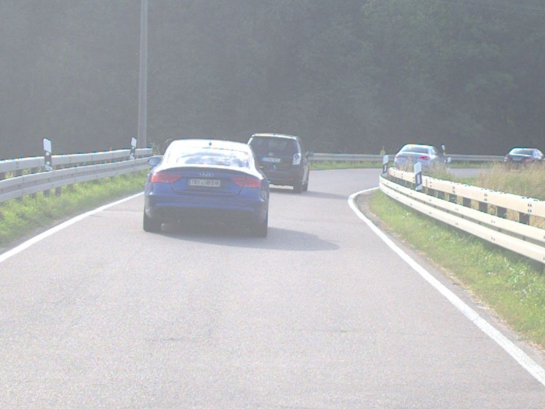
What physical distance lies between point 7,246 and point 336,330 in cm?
772

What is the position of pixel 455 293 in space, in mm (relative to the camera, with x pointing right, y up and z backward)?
(1701, -825, -17887)

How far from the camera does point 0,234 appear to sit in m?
22.9

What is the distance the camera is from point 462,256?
23.1 metres

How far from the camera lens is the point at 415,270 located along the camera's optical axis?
2071 cm

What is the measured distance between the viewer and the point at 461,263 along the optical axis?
22.3 metres

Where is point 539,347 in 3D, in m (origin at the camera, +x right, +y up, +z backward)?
(1.92, -1.02, -13.77)

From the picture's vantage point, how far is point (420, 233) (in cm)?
2830

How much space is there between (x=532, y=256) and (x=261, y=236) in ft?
18.4

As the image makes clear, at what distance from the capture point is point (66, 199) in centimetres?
3099

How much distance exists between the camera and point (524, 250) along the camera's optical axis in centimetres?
2181

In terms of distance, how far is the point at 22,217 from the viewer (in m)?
26.3

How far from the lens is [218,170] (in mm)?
26679

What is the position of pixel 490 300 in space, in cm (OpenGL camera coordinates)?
(198, -86, -1737)
